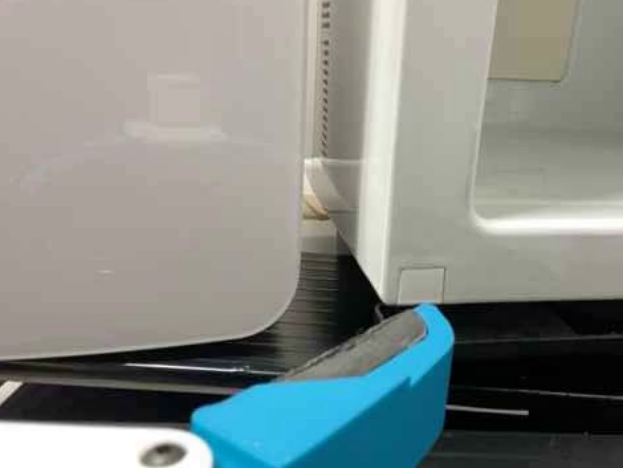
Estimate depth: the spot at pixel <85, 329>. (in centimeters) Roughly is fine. 29
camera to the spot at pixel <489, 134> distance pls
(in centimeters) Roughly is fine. 50
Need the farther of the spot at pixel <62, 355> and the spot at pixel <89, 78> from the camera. spot at pixel <62, 355>
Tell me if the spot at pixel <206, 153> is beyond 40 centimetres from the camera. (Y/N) N.
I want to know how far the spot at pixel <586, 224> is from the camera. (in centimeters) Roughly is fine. 25
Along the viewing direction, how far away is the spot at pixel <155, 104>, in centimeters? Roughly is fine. 25
